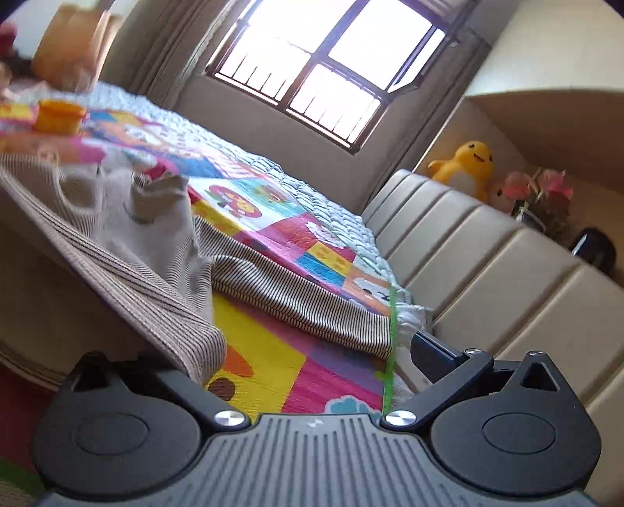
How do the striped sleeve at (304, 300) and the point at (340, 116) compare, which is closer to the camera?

the striped sleeve at (304, 300)

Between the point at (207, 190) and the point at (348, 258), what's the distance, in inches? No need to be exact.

~14 inches

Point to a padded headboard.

(487, 273)

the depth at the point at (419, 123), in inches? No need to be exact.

~87 inches

